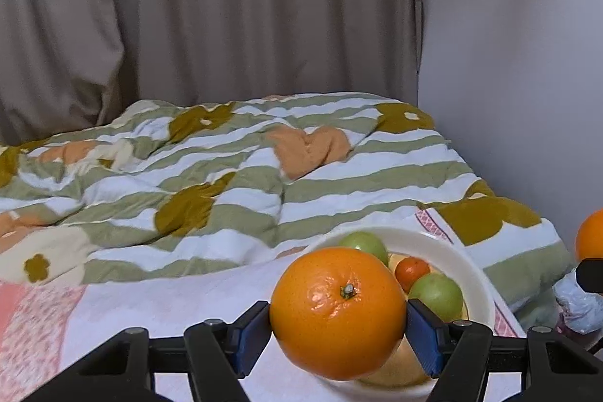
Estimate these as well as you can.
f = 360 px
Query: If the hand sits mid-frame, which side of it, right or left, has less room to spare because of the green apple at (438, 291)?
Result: Right.
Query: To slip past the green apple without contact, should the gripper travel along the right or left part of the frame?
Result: Left.
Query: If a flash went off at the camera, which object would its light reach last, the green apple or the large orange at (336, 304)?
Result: The green apple.
